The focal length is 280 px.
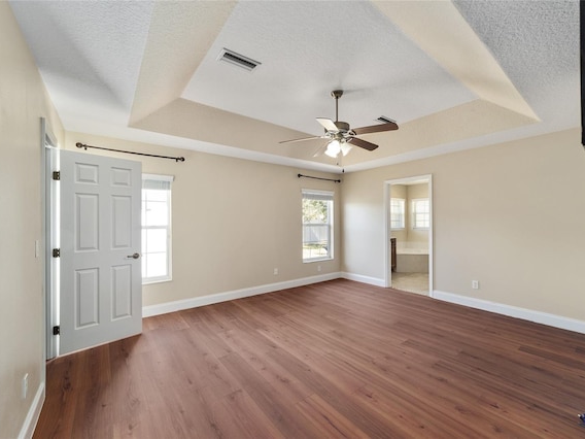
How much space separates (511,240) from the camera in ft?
12.3

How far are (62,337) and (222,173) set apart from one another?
9.60 ft

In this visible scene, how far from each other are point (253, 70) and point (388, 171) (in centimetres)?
354

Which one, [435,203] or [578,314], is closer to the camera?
[578,314]

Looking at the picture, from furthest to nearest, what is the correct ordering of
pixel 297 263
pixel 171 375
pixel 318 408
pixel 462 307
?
pixel 297 263, pixel 462 307, pixel 171 375, pixel 318 408

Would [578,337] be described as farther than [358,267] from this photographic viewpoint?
No

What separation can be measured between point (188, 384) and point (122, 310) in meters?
1.51

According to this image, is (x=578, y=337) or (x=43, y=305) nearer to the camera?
(x=43, y=305)

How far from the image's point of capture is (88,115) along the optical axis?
3164 millimetres

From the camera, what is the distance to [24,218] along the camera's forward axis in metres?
1.83

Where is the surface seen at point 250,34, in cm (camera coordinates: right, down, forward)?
(-33, -150, 226)

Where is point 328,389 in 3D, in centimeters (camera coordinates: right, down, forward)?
(30, 139, 225)

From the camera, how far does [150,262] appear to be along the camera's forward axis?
4.15 metres

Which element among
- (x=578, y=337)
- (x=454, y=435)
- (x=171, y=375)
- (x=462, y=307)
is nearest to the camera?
(x=454, y=435)

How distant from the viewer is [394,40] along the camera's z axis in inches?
89.2

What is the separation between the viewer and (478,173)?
411 cm

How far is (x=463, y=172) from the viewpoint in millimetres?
4282

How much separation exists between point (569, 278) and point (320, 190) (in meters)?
4.23

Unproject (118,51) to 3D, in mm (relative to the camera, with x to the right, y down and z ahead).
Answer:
(-1163, -1136, 1921)

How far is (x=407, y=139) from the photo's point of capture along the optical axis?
4.35m

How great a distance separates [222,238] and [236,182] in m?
1.00

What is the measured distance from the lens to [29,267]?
1.93 m

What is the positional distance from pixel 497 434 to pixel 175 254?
4106 millimetres
